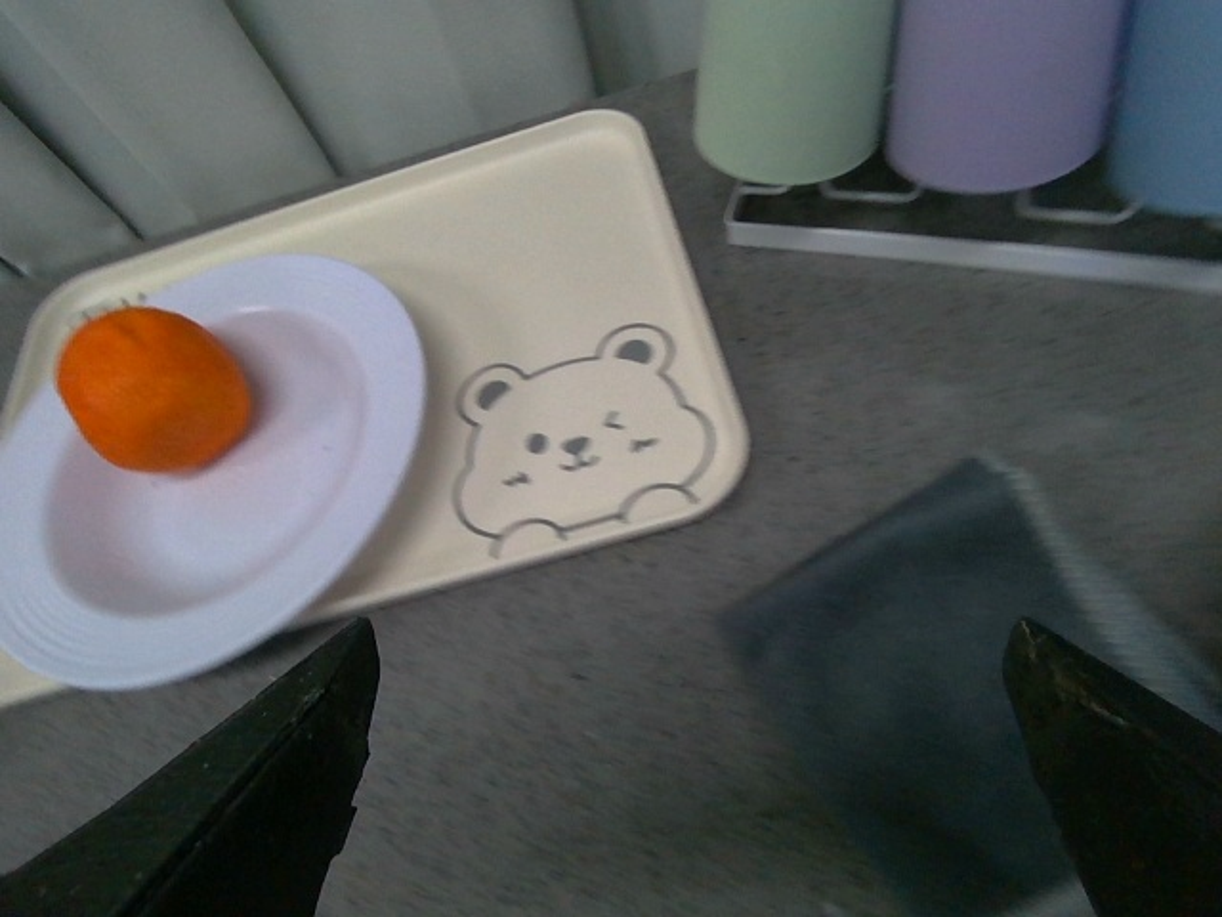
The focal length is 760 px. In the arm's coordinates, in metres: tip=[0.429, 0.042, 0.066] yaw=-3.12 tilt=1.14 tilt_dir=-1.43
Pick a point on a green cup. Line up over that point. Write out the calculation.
Green cup: at (791, 86)
Going straight down, the gripper lands at: (762, 844)
Gap right in the image ≈ 0.041 m
Gap up in the image ≈ 0.243 m
Image right, in the arm's axes = (cos(yaw), sin(yaw)) = (cos(-3.12), sin(-3.12)) = (-1.000, -0.022)
Image up, in the arm's axes = (-sin(yaw), cos(yaw)) = (0.022, -1.000)
Move = gap right × image right + gap up × image up = 0.041 × (-1.000, -0.022) + 0.243 × (0.022, -1.000) = (-0.036, -0.244) m
New position = tip + move = (0.429, 0.042) + (-0.036, -0.244) = (0.393, -0.202) m
Distance to move = √((-0.036)² + (-0.244)²) = 0.247 m
Lined up before the move (within 0.02 m)? 0.247 ≥ 0.02, so no
